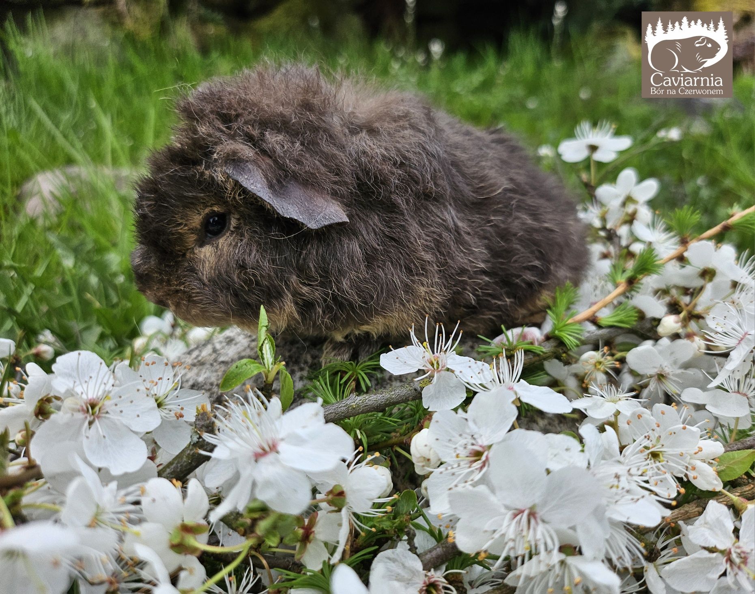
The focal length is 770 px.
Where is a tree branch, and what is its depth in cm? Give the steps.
Pixel: (373, 400)
Opposite edges: (162, 468), (648, 324)
Size in the image = √((648 − 162)² + (468 − 324)²) = 507 px
Real size ≈ 13.9 cm
Distance = focal length × real size ÷ size in the image = 770 × 13.9 ÷ 507 = 21.1 cm
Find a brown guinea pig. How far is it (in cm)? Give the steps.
Pixel: (347, 212)
Opposite edges: (139, 189), (584, 242)
Size in the image = √((584 − 139)² + (242 − 189)²) = 448 px
Real size ≈ 14.3 cm
Distance = focal length × real size ÷ size in the image = 770 × 14.3 ÷ 448 = 24.6 cm
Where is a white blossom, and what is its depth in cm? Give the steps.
Pixel: (521, 503)
Opposite edges: (457, 526), (594, 479)
Size in the image = √((594 − 457)² + (526 − 479)²) = 145 px
Real size ≈ 3.3 cm
Distance = focal length × real size ÷ size in the image = 770 × 3.3 ÷ 145 = 17.5 cm
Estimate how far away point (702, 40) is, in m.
0.352
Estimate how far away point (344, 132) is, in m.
0.249
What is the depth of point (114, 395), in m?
0.201
